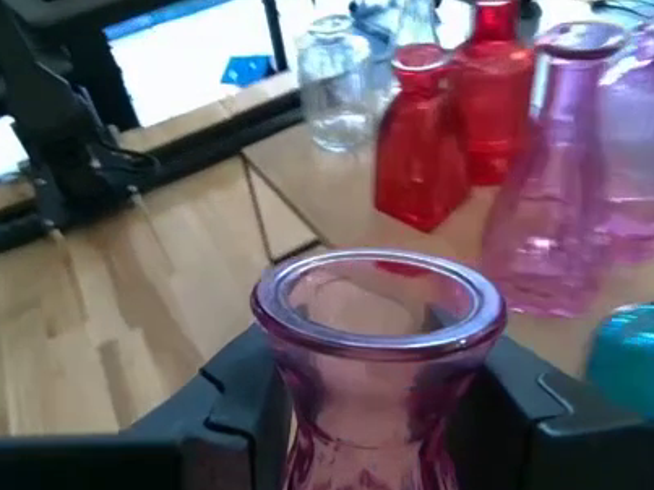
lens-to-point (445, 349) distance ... 0.07 meters
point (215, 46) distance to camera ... 3.04 meters
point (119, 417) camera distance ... 0.45 meters
